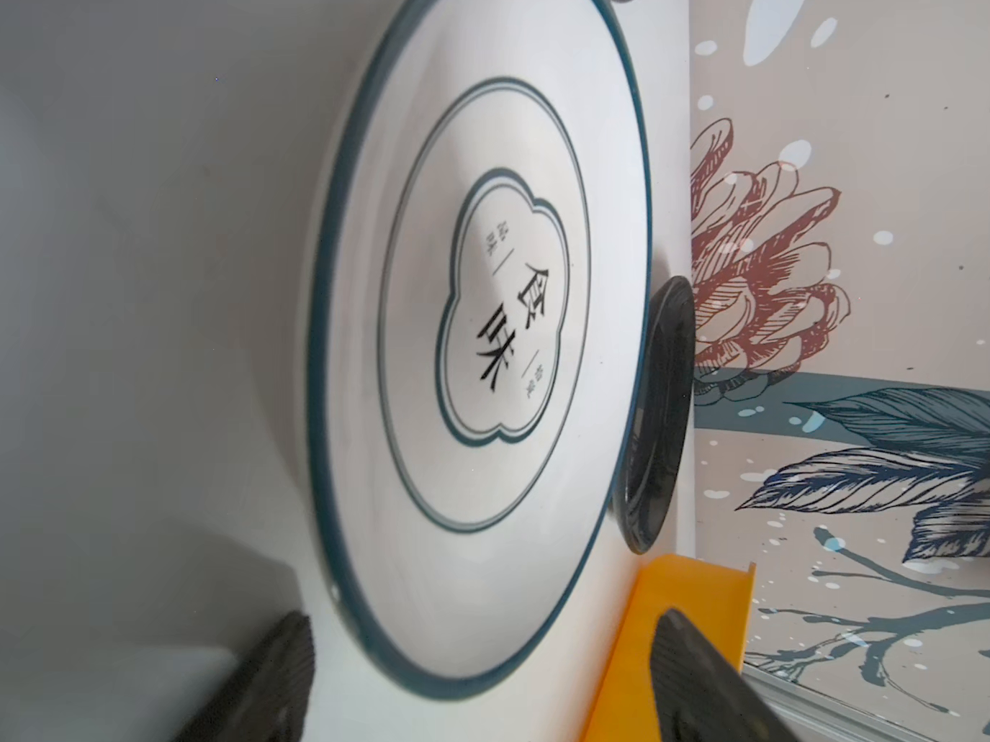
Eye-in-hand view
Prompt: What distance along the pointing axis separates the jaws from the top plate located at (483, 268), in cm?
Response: Approx. 7.0 centimeters.

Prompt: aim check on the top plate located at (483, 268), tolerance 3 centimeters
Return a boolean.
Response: False

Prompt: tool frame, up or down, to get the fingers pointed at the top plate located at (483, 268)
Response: Up.

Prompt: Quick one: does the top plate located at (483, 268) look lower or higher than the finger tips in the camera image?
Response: Higher.

